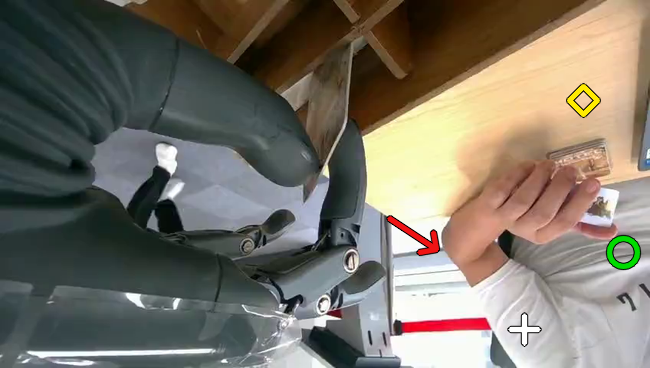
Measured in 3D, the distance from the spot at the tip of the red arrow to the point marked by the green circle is 125.9 inches.
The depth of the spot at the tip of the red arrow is 145.7 inches.
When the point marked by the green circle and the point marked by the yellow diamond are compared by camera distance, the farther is the point marked by the green circle.
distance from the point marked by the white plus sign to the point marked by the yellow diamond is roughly 18.5 inches
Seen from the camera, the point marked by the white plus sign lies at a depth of 24.5 inches.
